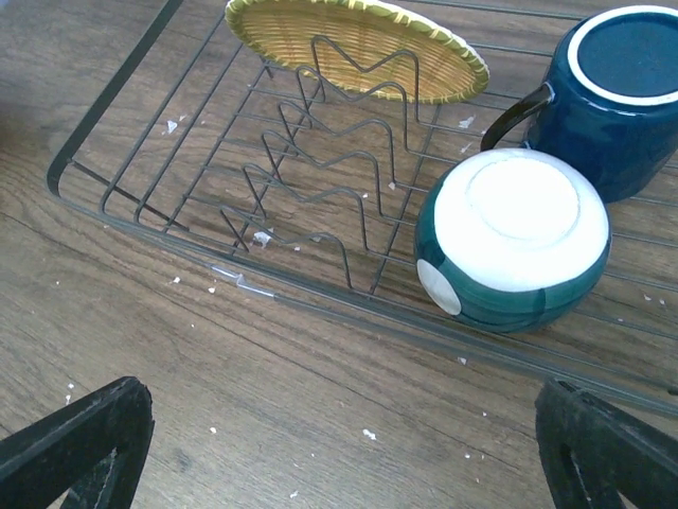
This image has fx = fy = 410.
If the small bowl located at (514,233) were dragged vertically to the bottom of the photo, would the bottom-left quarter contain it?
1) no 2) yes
1)
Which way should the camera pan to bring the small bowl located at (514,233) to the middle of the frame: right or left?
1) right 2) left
1)
